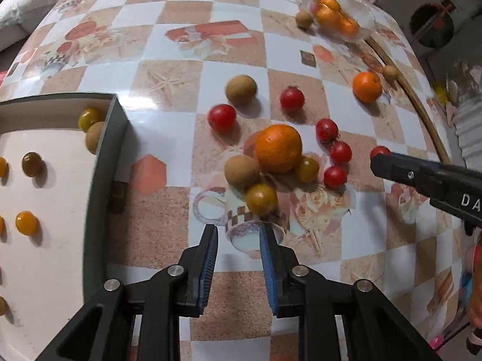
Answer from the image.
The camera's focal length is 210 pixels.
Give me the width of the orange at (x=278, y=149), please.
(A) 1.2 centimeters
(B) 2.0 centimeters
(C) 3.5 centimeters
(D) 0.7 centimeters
C
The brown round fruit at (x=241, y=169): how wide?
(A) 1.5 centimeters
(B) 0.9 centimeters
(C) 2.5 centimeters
C
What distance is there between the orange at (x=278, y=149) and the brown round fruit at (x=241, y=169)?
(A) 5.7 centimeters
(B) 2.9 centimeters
B
